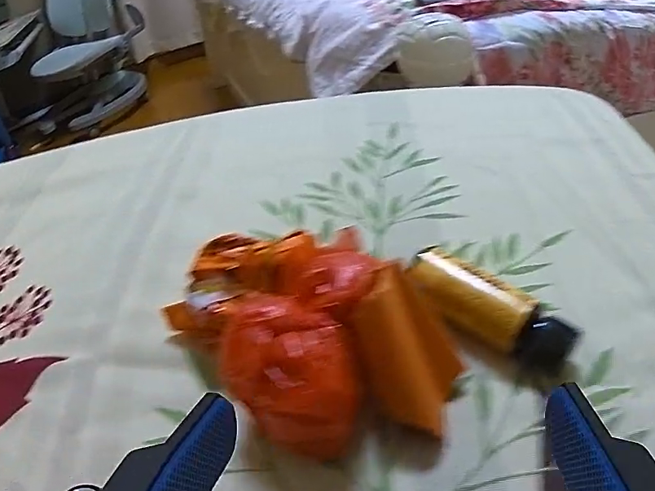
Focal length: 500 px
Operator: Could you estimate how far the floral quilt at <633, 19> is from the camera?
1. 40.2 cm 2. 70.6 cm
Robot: 2.
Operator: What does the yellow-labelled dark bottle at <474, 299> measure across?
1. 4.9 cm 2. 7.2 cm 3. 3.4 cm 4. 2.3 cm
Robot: 4.
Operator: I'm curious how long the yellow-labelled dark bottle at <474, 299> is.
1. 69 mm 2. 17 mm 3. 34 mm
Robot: 1.
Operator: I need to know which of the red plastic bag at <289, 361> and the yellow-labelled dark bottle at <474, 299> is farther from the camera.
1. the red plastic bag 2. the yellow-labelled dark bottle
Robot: 2.
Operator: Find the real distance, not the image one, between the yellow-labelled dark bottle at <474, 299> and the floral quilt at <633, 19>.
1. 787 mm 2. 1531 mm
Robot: 1.
